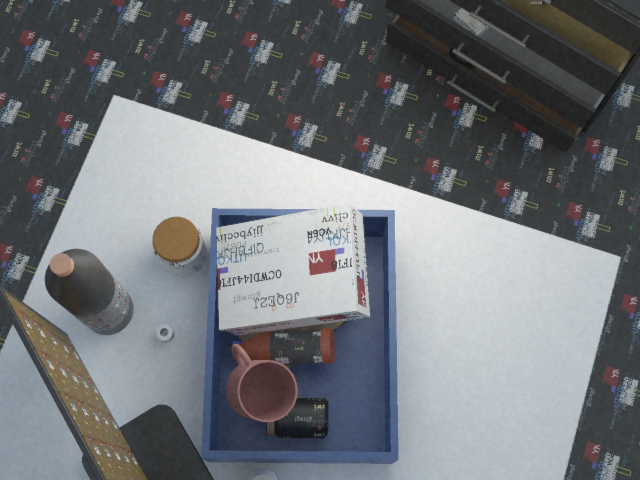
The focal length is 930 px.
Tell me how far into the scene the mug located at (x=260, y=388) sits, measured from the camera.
From the lens, the mug located at (x=260, y=388) is about 1.48 meters away.
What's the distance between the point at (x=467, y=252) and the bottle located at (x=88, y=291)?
The distance from the point at (x=467, y=252) to the bottle located at (x=88, y=291) is 0.66 meters.
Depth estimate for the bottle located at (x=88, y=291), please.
Along the camera's viewing axis, the bottle located at (x=88, y=291) is 1.35 meters out.
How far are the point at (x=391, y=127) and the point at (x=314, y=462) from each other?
Straight-line distance, the point at (x=391, y=127) to the point at (x=314, y=462): 1.37 meters.
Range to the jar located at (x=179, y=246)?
From where the picture was taken, the jar located at (x=179, y=246) is about 1.53 meters away.
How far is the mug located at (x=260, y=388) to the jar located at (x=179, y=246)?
The mug located at (x=260, y=388) and the jar located at (x=179, y=246) sit about 0.27 meters from each other.
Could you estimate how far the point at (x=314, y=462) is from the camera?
Seen from the camera, the point at (x=314, y=462) lies at a depth of 1.50 meters.
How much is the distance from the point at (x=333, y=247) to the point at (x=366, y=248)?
Taking depth into account, the point at (x=333, y=247) and the point at (x=366, y=248) are 0.21 meters apart.
